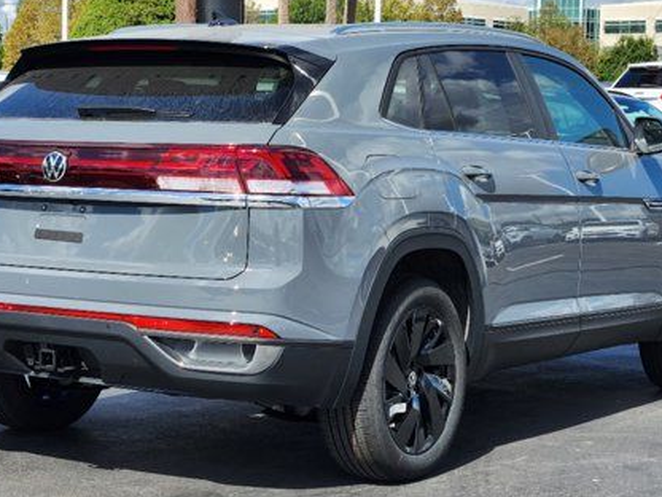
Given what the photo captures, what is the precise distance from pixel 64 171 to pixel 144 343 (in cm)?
72

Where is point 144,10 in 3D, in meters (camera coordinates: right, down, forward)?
(-5.17, -6.57, 46.06)

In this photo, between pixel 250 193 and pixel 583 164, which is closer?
pixel 250 193

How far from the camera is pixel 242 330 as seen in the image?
222 inches

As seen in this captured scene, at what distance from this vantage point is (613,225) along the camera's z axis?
769cm

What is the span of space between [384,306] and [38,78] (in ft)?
5.43

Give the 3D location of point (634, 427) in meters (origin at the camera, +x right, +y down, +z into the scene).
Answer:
(1.40, 0.83, 7.71)

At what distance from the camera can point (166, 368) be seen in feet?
18.8

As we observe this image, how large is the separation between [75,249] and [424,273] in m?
1.37

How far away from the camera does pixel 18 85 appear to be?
656 cm

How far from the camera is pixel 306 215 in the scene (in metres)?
5.69

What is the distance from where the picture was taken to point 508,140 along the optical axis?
22.9ft

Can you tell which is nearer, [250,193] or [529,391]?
[250,193]

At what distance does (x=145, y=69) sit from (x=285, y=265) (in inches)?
41.8

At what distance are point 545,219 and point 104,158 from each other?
2096mm

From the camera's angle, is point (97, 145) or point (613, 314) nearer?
point (97, 145)

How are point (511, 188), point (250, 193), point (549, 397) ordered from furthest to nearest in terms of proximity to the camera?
point (549, 397) > point (511, 188) > point (250, 193)

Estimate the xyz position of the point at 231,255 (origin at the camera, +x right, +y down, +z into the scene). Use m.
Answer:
(-0.34, 0.02, 5.70)

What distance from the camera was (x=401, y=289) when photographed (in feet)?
20.4

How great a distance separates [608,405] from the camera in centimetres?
837

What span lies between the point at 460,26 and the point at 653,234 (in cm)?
157

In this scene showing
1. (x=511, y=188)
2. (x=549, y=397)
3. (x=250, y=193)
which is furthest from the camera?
(x=549, y=397)

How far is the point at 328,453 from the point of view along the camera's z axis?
6.86m
